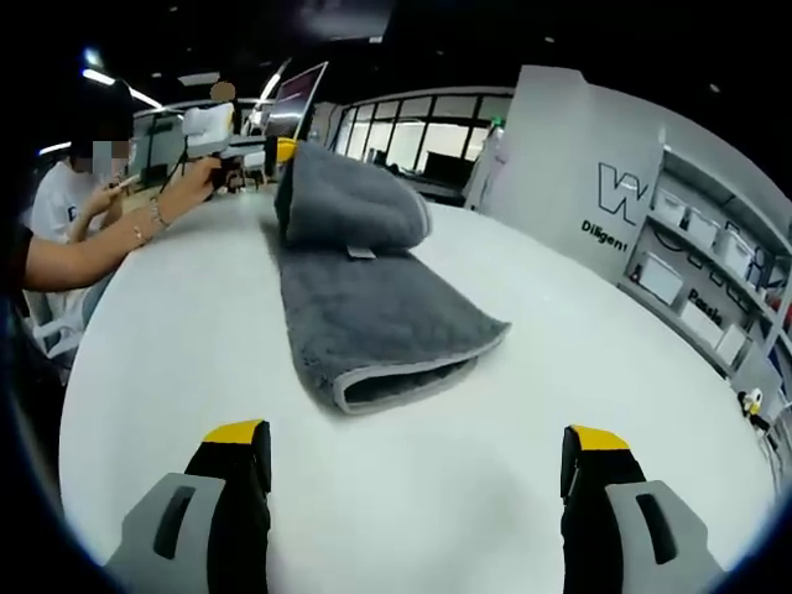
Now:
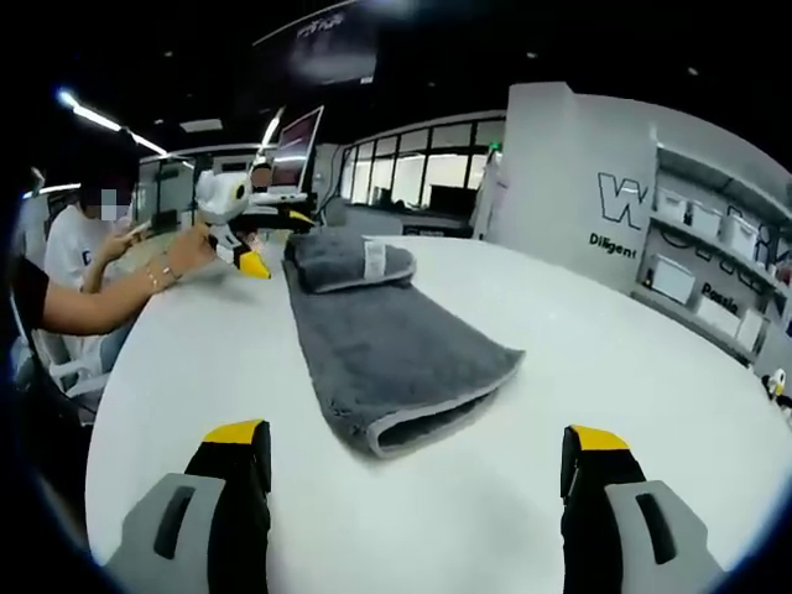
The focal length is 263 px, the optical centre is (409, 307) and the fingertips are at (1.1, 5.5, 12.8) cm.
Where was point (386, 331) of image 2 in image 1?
[368, 283]
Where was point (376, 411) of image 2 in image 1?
[346, 363]
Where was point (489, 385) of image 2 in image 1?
[468, 352]
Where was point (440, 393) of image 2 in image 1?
[416, 353]
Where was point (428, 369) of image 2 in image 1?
[407, 327]
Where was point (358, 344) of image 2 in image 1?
[338, 294]
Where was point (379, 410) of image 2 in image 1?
[349, 362]
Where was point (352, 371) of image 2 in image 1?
[328, 321]
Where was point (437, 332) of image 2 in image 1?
[421, 291]
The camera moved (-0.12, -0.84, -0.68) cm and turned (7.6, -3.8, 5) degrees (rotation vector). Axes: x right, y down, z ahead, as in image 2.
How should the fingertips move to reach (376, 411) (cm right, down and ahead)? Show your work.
In image 1: (346, 363)
Lens distortion: small
Corrected for the turn = (346, 363) rotated by (-7.6, 3.8, -5) degrees = (369, 404)
Parallax in x = 369 - 376 = -7 px, too small to triangulate
Depth ≈ 15.3 cm
Right of the camera ≈ -2.0 cm
Down from the camera ≈ 6.5 cm
From the fingertips = (right, down, depth) - fingertips = (-2.0, 6.5, 15.3) - (1.1, 5.5, 12.8) = (-3.1, 1.0, 2.5) cm
If I closed now, would that point be between the fingertips? no
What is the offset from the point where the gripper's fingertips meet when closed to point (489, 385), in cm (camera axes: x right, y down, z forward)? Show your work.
In image 1: (468, 352)
Lens distortion: small
Corrected for the turn = (468, 352) rotated by (-7.6, 3.8, -5) degrees = (494, 384)
Parallax in x = 494 - 489 = 5 px, too small to triangulate
Depth ≈ 19.1 cm
Right of the camera ≈ 6.2 cm
Down from the camera ≈ 6.1 cm
From the fingertips = (right, down, depth) - fingertips = (6.2, 6.1, 19.1) - (1.1, 5.5, 12.8) = (5.1, 0.6, 6.3) cm
If I closed now, would that point be between the fingertips? no
